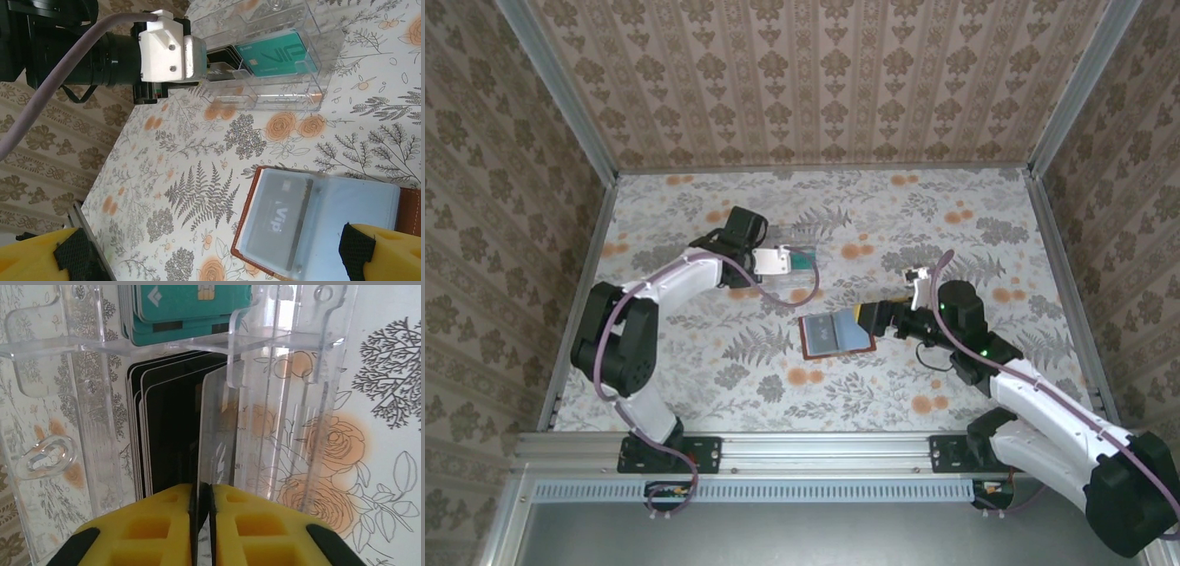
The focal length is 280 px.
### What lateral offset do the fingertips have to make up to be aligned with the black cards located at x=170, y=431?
Just about 11 millimetres to the left.

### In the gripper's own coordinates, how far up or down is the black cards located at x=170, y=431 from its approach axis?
Roughly 20 millimetres up.

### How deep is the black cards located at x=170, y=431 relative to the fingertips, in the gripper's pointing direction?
About 11 millimetres.

